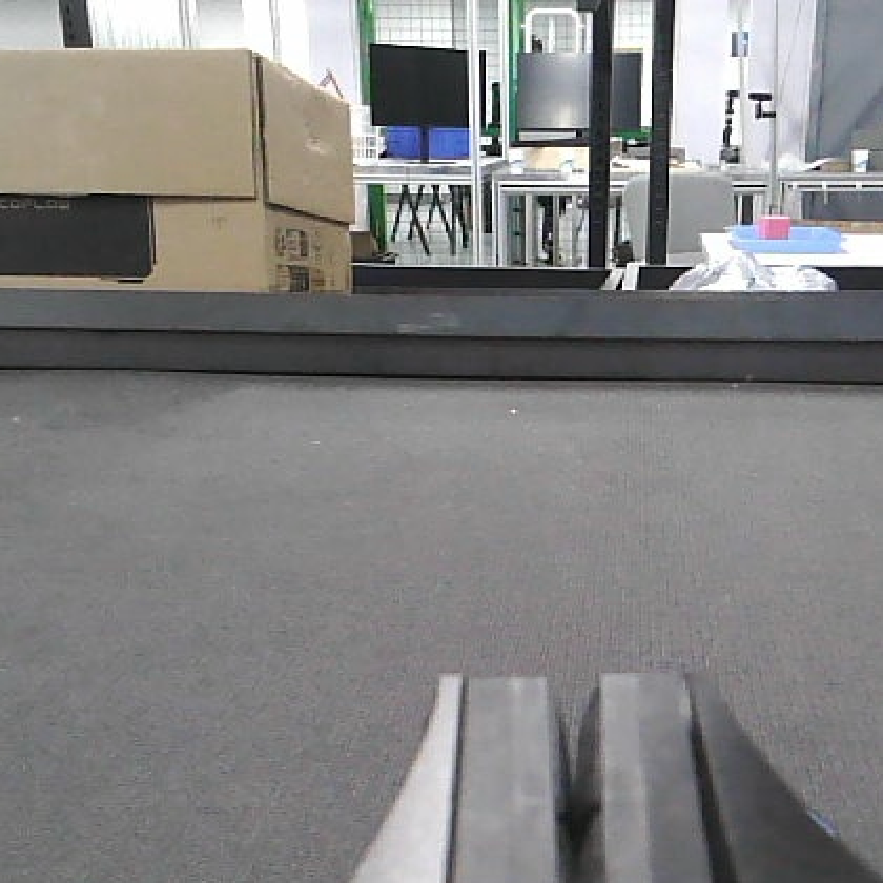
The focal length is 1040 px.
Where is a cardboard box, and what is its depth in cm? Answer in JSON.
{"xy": [148, 169], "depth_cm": 96.0}
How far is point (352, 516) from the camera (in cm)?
64.8
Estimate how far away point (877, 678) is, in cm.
45.7
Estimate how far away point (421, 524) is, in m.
0.632
